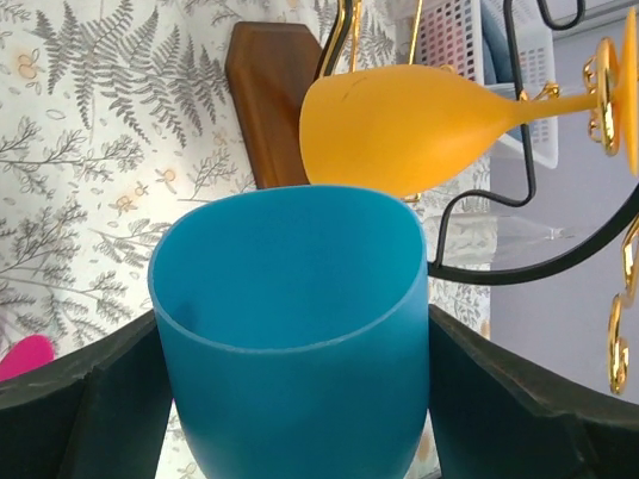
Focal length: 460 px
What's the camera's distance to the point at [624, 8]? Maybe 0.781 m.
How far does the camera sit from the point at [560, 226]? Around 0.807 m.
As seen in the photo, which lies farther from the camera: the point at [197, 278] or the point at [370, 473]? Looks like the point at [197, 278].
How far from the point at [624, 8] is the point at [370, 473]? approx 0.942 m
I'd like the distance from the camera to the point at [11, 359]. 0.216 m from the camera.
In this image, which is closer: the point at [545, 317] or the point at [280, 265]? Going with the point at [280, 265].
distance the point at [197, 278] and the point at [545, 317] I'd say 0.797 m.
